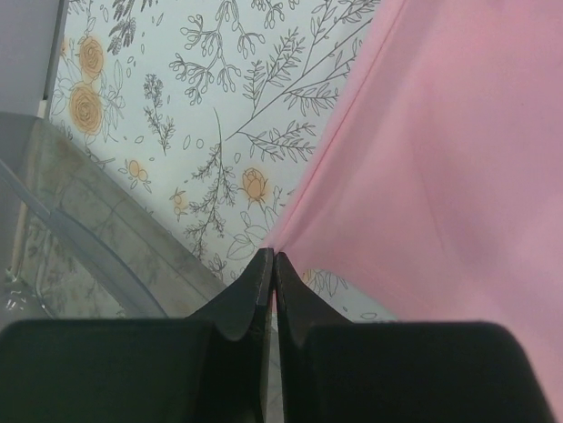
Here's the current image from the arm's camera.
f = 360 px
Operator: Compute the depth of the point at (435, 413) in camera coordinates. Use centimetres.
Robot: ~2.9 centimetres
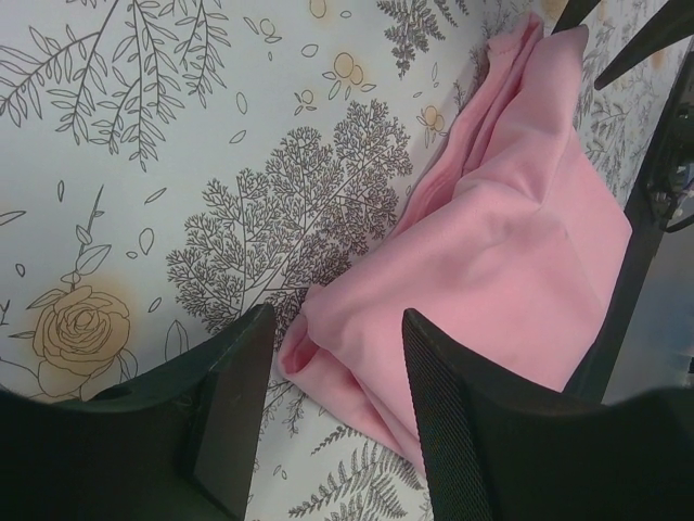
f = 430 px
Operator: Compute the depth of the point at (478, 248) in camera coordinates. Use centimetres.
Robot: ~18.1 centimetres
